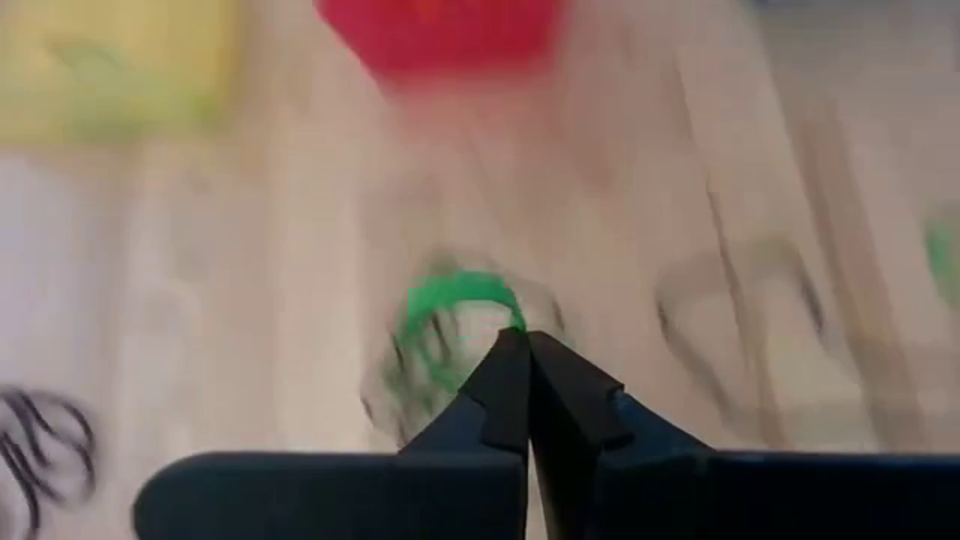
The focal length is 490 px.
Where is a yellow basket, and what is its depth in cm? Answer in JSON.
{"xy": [117, 66], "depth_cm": 31.9}
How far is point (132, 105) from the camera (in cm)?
31.0
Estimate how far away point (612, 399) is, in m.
0.07
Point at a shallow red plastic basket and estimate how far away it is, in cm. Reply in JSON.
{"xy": [414, 38], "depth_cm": 24.6}
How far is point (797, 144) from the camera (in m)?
0.25
